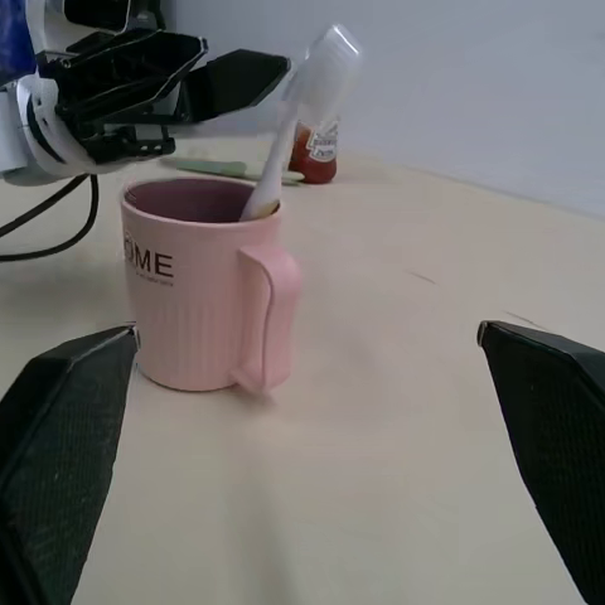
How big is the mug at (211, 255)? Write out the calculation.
Physical span ≈ 11.5 cm
Opposite edges: (211, 179), (211, 390)
Apparent span = 390 - 179 = 211 px
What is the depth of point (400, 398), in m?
0.27
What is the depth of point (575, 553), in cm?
7.0
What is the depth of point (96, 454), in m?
0.08
